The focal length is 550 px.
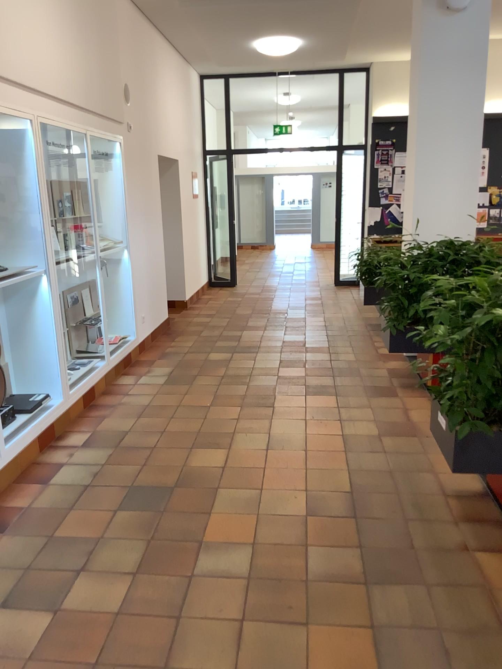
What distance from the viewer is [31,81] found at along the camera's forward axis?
3.46 m

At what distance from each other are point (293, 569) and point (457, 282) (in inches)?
60.5

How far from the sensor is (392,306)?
464cm

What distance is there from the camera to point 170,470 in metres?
3.36

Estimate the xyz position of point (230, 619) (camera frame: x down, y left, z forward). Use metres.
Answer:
(1.15, 0.08, 2.17)

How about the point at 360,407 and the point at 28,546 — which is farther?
the point at 360,407

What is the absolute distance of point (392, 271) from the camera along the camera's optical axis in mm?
4664

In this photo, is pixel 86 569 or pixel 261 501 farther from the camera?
pixel 261 501

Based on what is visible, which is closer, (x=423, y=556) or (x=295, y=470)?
(x=423, y=556)

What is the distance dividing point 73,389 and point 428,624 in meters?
2.99

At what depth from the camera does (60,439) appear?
379cm

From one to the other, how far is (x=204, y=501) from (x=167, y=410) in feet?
4.54

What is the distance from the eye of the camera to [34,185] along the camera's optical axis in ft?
12.4

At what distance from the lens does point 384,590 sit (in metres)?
2.30

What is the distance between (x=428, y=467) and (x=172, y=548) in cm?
162

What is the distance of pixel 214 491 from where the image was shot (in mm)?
3111

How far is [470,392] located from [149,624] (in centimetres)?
167

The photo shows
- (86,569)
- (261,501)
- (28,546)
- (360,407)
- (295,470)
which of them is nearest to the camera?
(86,569)

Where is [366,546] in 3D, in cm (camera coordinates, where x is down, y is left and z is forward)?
(103, -55, 260)

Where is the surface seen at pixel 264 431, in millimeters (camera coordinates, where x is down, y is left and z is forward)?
(734, -100, 3887)

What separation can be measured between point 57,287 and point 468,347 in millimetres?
2771

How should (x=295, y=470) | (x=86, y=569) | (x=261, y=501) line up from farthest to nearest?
1. (x=295, y=470)
2. (x=261, y=501)
3. (x=86, y=569)

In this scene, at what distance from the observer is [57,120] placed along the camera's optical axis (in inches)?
151
